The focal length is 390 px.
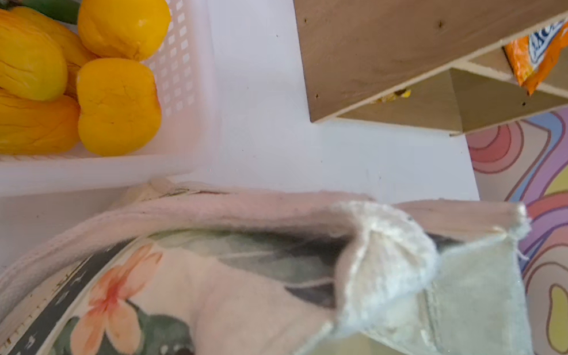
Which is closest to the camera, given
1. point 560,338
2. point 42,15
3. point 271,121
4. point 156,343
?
point 156,343

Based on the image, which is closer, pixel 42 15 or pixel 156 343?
pixel 156 343

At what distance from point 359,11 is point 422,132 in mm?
271

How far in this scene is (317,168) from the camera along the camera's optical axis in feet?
1.610

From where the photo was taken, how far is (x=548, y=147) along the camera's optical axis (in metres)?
0.722

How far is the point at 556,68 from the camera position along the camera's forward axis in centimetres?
53.5

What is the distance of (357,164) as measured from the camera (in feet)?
1.775

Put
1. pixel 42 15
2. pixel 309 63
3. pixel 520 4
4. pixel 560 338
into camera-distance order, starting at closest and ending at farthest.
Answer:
1. pixel 42 15
2. pixel 520 4
3. pixel 309 63
4. pixel 560 338

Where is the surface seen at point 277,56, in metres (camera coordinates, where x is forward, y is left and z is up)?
(0.480, 0.012, 0.141)

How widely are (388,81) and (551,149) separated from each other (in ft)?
1.411

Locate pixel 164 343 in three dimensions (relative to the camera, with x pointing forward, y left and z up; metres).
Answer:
(0.095, 0.030, -0.039)

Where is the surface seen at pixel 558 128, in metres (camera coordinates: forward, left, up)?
(0.713, -0.413, 0.075)

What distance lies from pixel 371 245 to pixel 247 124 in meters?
0.351

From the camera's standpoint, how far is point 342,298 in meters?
0.084

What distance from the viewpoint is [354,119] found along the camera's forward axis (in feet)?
1.719

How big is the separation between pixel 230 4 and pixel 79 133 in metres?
0.279

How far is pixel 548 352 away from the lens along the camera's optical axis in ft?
2.379

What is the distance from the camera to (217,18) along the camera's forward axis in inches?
16.85

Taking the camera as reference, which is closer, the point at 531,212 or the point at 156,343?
the point at 156,343

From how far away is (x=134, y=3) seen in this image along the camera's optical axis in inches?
9.70

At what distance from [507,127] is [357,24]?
438 millimetres

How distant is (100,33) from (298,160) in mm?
278

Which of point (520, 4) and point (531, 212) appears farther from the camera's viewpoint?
point (531, 212)
